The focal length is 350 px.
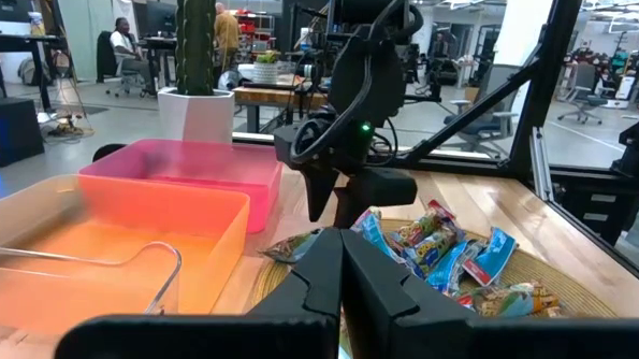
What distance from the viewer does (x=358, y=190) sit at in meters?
0.352

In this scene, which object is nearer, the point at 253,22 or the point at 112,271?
the point at 112,271

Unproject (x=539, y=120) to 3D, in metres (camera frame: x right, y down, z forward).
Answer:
(0.423, -0.112, 0.673)

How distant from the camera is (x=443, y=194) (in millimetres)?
636

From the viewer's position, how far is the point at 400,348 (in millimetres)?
56

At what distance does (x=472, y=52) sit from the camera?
3.636 metres

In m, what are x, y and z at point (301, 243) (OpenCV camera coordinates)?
(-0.021, 0.074, 0.401)

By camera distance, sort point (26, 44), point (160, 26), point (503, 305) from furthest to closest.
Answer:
1. point (160, 26)
2. point (26, 44)
3. point (503, 305)

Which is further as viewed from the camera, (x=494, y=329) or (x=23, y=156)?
(x=23, y=156)

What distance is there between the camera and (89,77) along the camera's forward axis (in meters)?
4.204

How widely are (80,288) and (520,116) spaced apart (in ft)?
2.461

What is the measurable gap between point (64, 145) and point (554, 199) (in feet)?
13.360

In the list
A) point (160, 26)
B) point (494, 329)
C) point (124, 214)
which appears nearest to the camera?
point (494, 329)

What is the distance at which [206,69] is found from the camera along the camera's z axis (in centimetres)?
63.0

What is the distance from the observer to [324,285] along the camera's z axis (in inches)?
2.65

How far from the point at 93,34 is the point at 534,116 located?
497.4 cm

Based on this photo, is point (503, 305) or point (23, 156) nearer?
point (503, 305)

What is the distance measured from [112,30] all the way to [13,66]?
1154mm

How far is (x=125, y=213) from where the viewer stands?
0.445 meters

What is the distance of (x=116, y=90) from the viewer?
4503mm

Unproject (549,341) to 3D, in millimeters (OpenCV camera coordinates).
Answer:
(23, 16, 35)

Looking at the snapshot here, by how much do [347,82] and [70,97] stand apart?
4859mm

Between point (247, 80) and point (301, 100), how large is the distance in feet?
1.105
